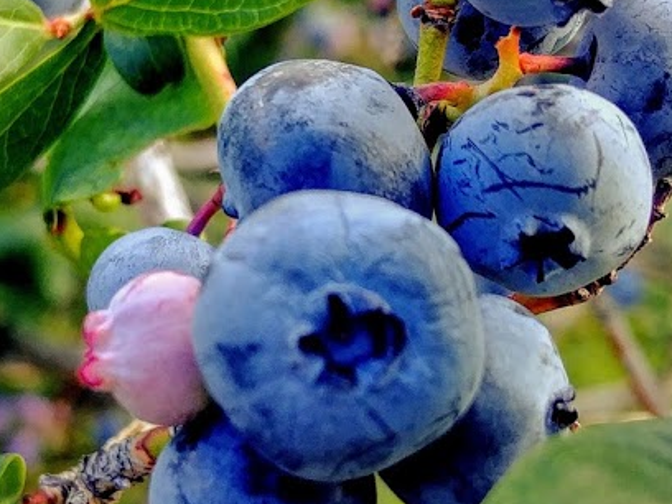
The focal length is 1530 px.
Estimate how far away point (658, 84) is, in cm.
10.2
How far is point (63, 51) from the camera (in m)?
0.12
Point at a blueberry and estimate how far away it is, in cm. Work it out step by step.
Location: (338, 331)
Opposite edges: (223, 246), (455, 419)
Size in the image = sqrt((455 - 223)^2 + (419 - 246)^2) = 289 px
Real size ≈ 1.6 cm
Depth = focal length * real size / size in the image = 1530 * 1.6 / 289 = 8.5 cm
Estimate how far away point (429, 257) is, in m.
0.09
